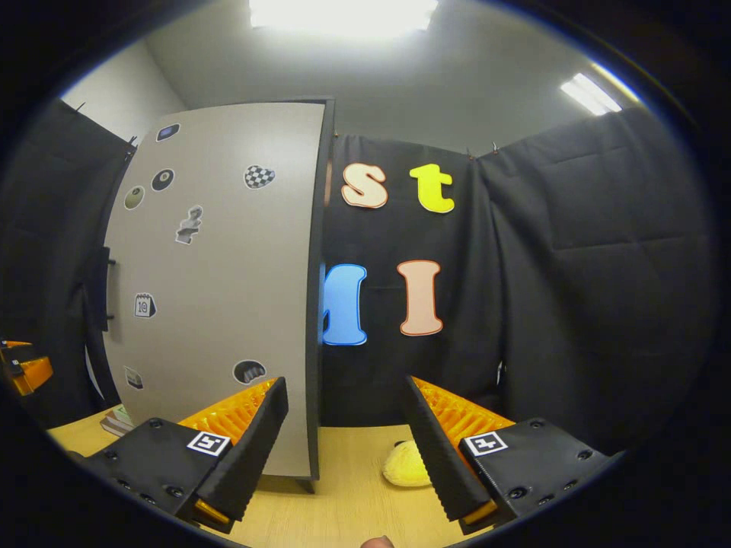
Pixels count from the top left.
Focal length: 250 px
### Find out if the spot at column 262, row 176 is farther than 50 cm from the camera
no

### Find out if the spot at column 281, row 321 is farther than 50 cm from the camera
no

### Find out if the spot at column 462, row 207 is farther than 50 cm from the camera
yes

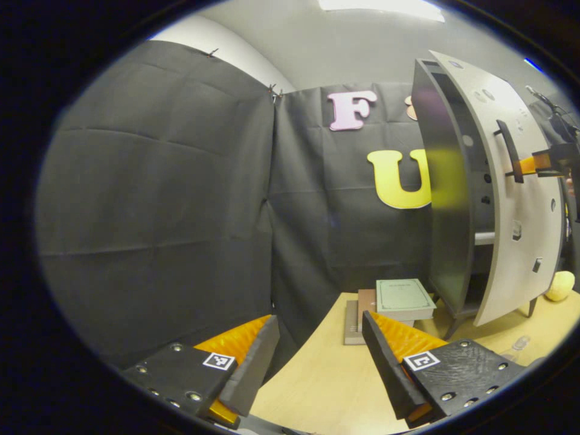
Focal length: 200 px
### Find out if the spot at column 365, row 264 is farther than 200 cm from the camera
no

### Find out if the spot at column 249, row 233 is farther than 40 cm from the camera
yes

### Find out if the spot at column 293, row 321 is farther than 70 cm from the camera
yes

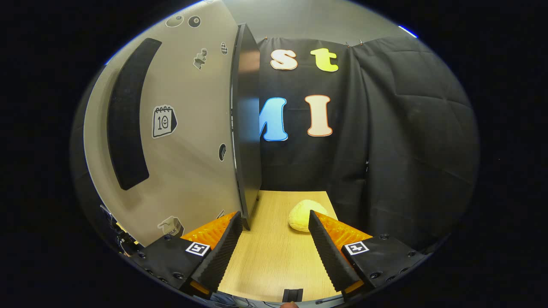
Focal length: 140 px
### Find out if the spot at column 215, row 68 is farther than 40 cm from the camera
no

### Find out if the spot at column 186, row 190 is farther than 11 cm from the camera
yes

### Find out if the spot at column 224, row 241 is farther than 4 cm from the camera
yes

